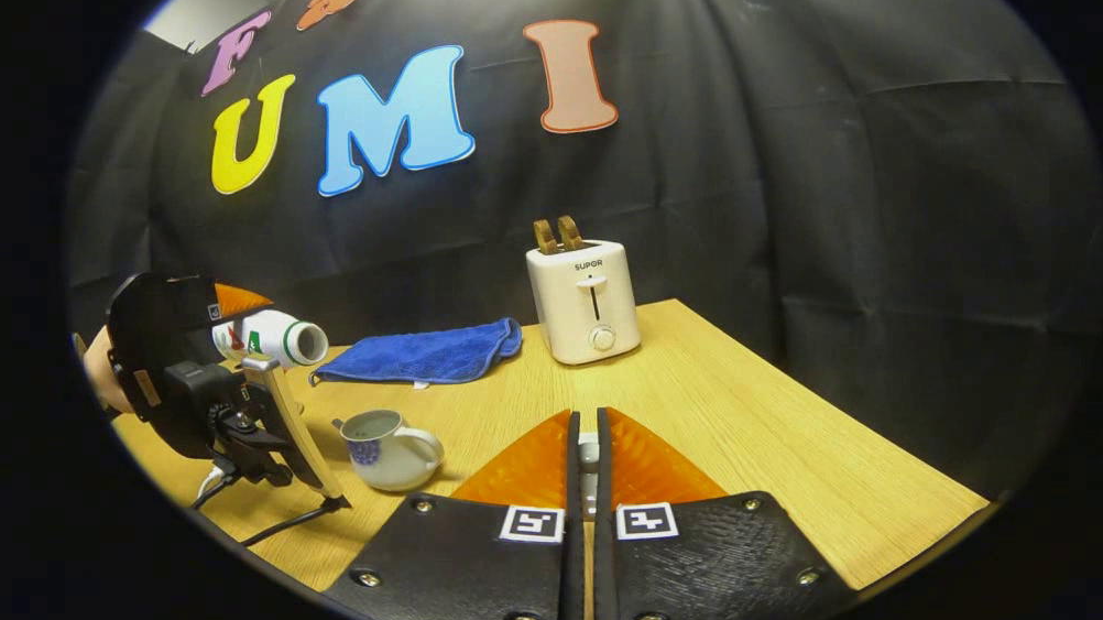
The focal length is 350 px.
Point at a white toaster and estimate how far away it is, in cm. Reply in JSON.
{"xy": [582, 292], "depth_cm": 43.8}
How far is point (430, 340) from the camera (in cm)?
54.3
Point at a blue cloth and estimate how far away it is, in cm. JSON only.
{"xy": [440, 358], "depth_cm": 46.5}
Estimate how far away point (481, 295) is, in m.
0.68
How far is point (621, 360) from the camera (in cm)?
44.7
